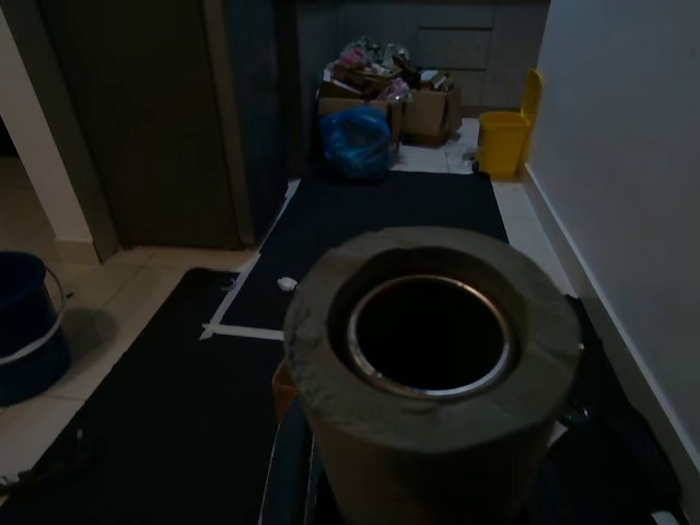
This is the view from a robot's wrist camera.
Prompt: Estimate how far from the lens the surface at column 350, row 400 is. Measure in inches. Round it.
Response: 3

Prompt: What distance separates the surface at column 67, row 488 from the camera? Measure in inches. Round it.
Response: 34

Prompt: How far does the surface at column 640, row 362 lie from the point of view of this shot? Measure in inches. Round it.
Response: 41

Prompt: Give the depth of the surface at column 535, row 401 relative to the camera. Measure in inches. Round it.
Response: 3

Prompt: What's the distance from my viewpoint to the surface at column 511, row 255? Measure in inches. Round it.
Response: 3

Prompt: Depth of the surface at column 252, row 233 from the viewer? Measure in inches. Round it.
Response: 61

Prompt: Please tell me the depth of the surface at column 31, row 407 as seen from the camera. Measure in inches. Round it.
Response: 41

